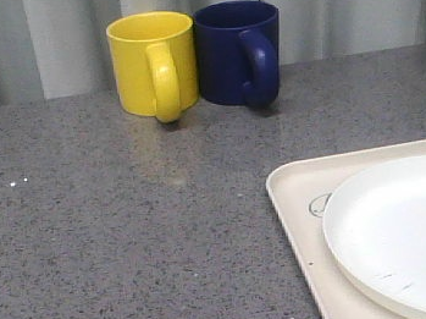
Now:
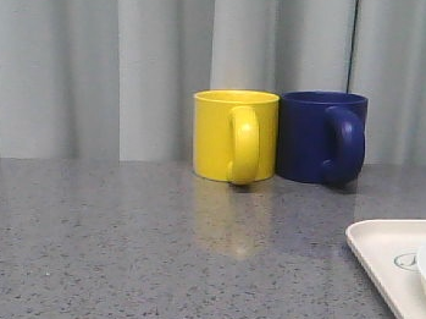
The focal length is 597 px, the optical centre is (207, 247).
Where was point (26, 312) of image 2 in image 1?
out of view
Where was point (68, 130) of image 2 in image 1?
out of view
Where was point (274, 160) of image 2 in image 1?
[196, 85]
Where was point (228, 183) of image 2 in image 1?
[156, 120]
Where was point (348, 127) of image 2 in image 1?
[261, 54]
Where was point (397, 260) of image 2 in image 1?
[311, 207]
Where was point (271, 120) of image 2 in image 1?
[187, 49]
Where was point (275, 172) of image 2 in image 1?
[200, 96]
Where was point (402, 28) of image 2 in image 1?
out of view
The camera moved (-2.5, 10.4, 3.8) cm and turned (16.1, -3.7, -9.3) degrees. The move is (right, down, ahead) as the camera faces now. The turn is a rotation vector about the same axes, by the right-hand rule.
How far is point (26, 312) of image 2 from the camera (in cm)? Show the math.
Match in image 1: out of view, so can't triangulate
Estimated depth ≈ 33.7 cm
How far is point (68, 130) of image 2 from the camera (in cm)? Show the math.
Match in image 1: out of view, so can't triangulate
Estimated depth ≈ 69.0 cm
